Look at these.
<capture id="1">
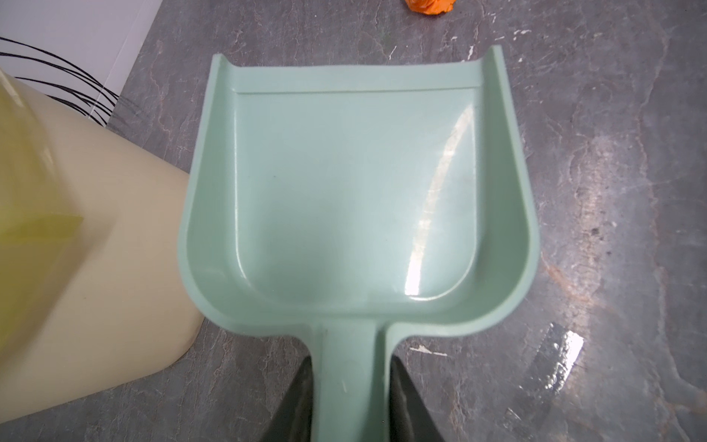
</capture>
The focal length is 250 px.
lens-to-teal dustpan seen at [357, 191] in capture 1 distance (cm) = 12.7
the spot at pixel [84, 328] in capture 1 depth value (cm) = 15.6
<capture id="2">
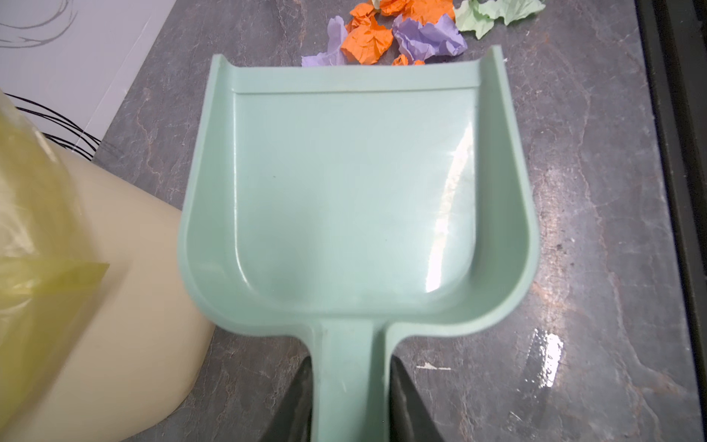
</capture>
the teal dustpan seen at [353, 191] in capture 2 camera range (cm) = 12.8
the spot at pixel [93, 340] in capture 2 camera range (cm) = 14.6
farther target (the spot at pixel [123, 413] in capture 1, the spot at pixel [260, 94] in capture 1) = spot at pixel [123, 413] in capture 1
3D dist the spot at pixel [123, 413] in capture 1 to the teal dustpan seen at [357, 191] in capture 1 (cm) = 34.1
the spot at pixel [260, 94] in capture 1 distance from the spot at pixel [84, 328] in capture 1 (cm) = 17.6
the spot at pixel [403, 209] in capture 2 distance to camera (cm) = 12.5
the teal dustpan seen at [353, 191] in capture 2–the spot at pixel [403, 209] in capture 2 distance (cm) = 2.6
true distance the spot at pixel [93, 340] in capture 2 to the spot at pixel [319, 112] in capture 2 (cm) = 18.2
